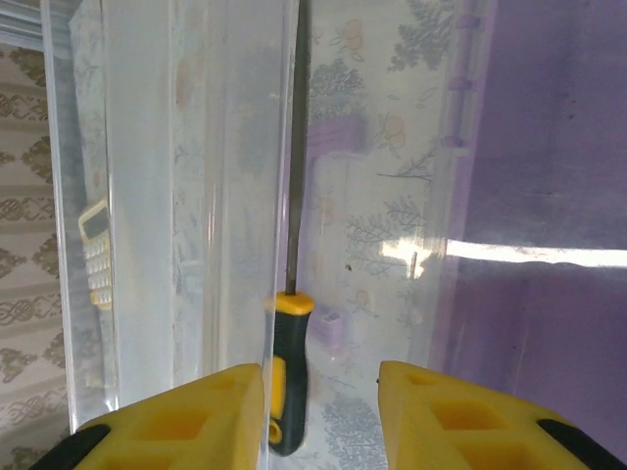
(1) Along the viewing direction, how far away is the surface at <334, 58>? Answer in cm.
Solution: 21.4 cm
(2) The surface at <432, 298> closer than the surface at <449, 409>?
Solution: no
(3) Measure the surface at <317, 244> to the surface at <369, 265>, straight line. Answer in cm.
Solution: 3.9 cm
(4) How far does the camera sit from the surface at <472, 198>? Answer in cm.
Solution: 17.0 cm
